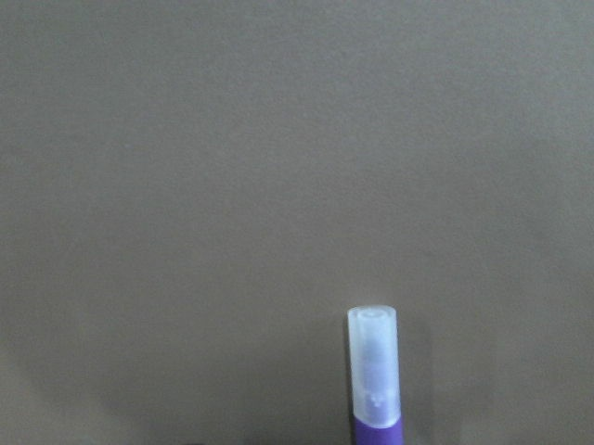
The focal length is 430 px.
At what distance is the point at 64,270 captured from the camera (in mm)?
145

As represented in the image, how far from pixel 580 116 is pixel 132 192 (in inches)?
5.86

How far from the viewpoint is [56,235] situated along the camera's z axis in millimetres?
144

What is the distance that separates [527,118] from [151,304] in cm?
13.9

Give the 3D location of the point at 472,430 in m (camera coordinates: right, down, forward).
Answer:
(0.062, 0.074, 0.151)

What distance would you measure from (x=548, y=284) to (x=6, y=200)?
0.18 meters

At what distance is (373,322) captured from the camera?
5.34 inches

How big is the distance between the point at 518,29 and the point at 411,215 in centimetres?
6.8

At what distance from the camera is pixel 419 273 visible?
14.5 cm

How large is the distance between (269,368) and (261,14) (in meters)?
0.12

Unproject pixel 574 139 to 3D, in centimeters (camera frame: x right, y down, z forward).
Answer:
(9.0, -2.7, 14.0)

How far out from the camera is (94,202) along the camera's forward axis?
0.14m

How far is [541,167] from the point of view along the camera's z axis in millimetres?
141

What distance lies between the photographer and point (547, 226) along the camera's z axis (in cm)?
14.3

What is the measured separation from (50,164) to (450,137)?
132 mm

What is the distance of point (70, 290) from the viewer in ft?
0.48

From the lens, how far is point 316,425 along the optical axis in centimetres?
15.1

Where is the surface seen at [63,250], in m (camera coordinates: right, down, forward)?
(-0.079, 0.010, 0.145)
